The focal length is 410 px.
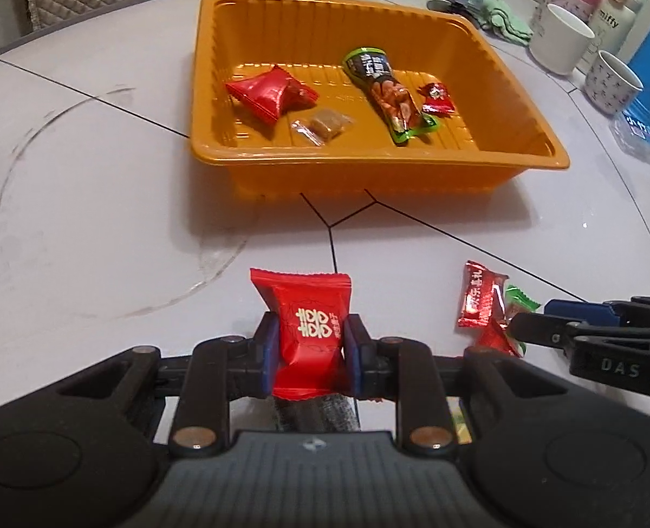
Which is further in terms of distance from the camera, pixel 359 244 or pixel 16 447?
pixel 359 244

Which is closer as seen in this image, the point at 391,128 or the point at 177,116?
the point at 177,116

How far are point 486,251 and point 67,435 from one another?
11.68 inches

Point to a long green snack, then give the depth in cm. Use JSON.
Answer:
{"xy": [387, 92], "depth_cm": 32.3}

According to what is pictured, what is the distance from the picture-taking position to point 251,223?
0.268 meters

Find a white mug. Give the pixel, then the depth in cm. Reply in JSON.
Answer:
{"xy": [563, 38], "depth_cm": 42.5}

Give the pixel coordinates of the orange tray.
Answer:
(378, 163)

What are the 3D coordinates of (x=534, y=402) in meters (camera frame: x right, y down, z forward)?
(0.041, 0.028, 0.068)

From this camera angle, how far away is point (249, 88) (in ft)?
0.933

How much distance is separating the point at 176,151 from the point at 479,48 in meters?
0.300

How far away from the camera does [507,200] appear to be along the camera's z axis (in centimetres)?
32.8

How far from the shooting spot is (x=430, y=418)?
70 mm

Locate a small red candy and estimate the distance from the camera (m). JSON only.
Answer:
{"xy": [438, 97], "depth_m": 0.351}

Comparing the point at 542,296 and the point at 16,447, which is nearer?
the point at 16,447

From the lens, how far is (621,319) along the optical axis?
0.218 m

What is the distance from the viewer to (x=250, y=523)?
0.149 feet

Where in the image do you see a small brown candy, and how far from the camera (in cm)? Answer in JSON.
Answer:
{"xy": [324, 124], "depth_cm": 30.3}

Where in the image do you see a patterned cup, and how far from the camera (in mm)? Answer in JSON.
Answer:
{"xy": [614, 80], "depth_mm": 410}

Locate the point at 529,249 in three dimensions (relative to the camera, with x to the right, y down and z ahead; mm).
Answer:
(170, -9, 305)

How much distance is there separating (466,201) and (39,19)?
1.045 meters

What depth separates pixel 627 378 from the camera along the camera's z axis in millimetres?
148

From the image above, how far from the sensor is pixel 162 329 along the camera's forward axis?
22.2 centimetres

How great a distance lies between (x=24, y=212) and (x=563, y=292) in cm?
42.4
